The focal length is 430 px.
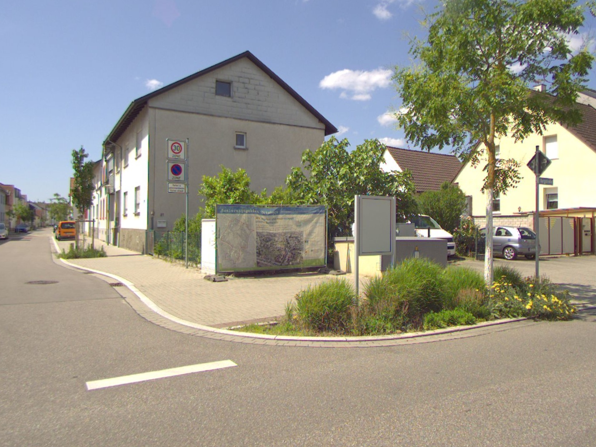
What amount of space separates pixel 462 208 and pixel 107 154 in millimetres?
25764

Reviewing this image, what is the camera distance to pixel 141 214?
21361 mm

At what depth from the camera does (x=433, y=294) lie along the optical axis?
761 cm

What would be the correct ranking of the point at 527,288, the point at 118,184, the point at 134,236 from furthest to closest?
1. the point at 118,184
2. the point at 134,236
3. the point at 527,288

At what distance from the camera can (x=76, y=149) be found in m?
20.2

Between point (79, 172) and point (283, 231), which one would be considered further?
point (79, 172)

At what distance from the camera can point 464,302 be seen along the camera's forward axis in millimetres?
7450

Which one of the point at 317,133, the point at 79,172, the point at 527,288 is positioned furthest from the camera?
the point at 317,133

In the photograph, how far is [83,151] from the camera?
2048 centimetres

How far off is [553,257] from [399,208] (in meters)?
8.69

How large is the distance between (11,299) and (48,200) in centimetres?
5322

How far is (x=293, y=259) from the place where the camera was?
12.6 metres

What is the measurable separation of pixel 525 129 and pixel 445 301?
16.2 ft

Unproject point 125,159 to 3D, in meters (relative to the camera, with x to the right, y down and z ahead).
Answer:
(-11.19, -3.99, 27.41)

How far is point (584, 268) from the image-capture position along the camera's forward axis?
1523 centimetres

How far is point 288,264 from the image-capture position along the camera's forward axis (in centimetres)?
1252

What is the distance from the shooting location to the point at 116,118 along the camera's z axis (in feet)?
77.3

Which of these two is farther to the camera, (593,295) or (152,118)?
(152,118)

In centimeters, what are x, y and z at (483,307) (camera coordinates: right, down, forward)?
(331, 143, 773)

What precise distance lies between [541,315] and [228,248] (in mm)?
7430

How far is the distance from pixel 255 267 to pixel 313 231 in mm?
2104

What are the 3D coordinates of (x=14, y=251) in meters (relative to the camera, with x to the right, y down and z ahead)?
(-14.97, 1.41, 22.24)

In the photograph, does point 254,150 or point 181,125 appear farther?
point 254,150
